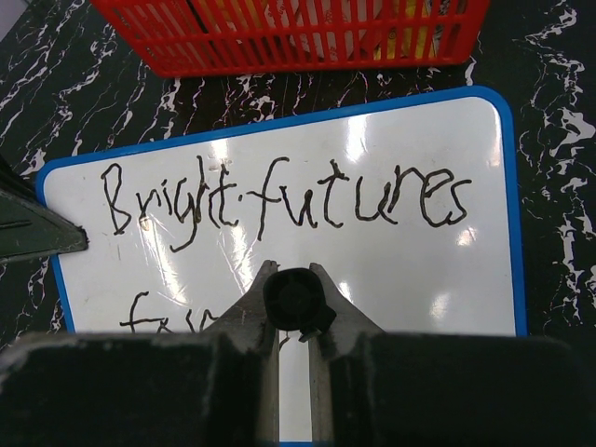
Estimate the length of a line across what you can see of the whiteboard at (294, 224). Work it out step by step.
Actual span ≈ 26.5 cm
Opposite edges: (88, 238), (518, 209)
Span in pixels = √((518 − 88)² + (238 − 209)²) = 431 px
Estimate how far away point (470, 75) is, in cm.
37.9
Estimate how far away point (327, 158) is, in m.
0.207
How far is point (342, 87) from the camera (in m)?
0.410
